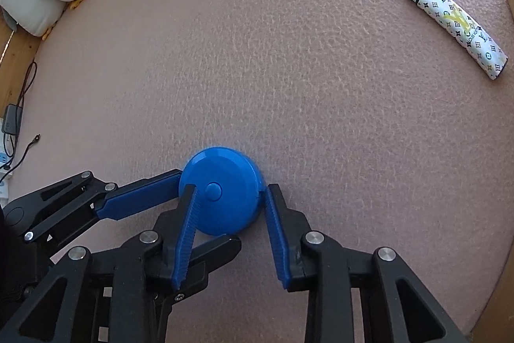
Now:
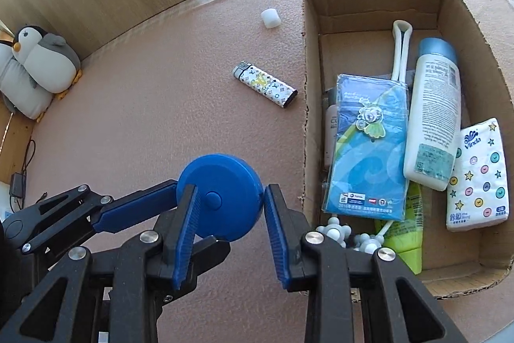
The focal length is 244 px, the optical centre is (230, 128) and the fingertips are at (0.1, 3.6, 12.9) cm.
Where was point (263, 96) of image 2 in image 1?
[460, 47]
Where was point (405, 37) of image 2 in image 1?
out of view
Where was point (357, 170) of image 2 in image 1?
out of view
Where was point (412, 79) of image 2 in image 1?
out of view
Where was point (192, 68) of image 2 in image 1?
out of view
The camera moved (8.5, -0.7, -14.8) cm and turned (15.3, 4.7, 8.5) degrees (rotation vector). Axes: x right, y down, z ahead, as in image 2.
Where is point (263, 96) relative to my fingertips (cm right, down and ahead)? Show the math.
Same point in image 1: (460, 47)
Lens distortion: too large to triangulate
Depth ≈ 26.0 cm
Right of the camera = (x - centre x) × depth / focal length = (263 - 230) × 26.0 / 244 = 3.5 cm
Down from the camera = (y - centre y) × depth / focal length = (96 - 128) × 26.0 / 244 = -3.4 cm
From the fingertips = (right, down, depth) - fingertips = (3.5, -3.4, 26.0) - (0.1, 3.6, 12.9) = (3.4, -7.0, 13.1) cm
Between the fingers? no
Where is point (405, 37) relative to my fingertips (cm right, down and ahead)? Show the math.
Same point in image 1: out of view, so can't triangulate
Depth ≈ 18.3 cm
Right of the camera ≈ 17.4 cm
Down from the camera ≈ -9.1 cm
From the fingertips = (right, down, depth) - fingertips = (17.4, -9.1, 18.3) - (0.1, 3.6, 12.9) = (17.3, -12.7, 5.4) cm
Between the fingers? no
